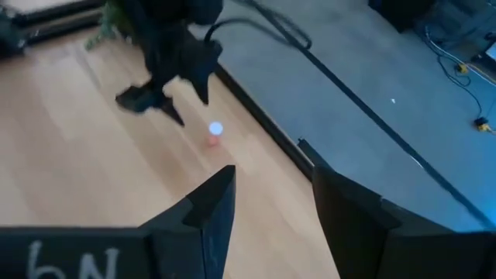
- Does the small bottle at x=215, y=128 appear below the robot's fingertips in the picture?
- no
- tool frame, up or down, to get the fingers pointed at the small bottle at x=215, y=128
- down
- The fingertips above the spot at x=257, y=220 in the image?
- yes
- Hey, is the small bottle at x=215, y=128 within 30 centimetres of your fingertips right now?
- no
